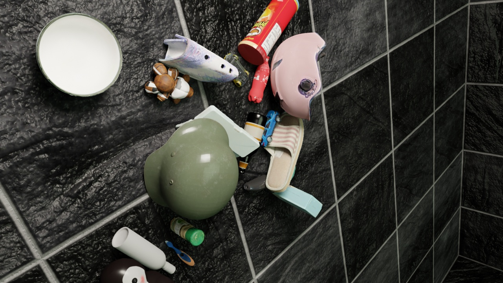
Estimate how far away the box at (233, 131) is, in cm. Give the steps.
Edge pixels: (202, 111), (252, 151)
Physical span ≈ 16.9 cm
Span in pixels = sqrt((252 - 202)^2 + (151 - 111)^2) = 64 px
Focal length ≈ 360 px
Depth = focal length * physical span / span in pixels = 360 * 16.9 / 64 = 95.1 cm
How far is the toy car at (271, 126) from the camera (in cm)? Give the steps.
Edge pixels: (272, 110), (264, 147)
Physical span ≈ 11.8 cm
Span in pixels = sqrt((272 - 264)^2 + (147 - 110)^2) = 38 px
Depth = focal length * physical span / span in pixels = 360 * 11.8 / 38 = 111.8 cm
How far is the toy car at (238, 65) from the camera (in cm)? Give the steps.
Edge pixels: (226, 54), (244, 83)
Physical span ≈ 9.5 cm
Span in pixels = sqrt((244 - 226)^2 + (83 - 54)^2) = 34 px
Depth = focal length * physical span / span in pixels = 360 * 9.5 / 34 = 100.6 cm
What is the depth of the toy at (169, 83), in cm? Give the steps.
Edge pixels: (154, 78), (192, 95)
Physical span ≈ 10.1 cm
Span in pixels = sqrt((192 - 154)^2 + (95 - 78)^2) = 42 px
Depth = focal length * physical span / span in pixels = 360 * 10.1 / 42 = 86.6 cm
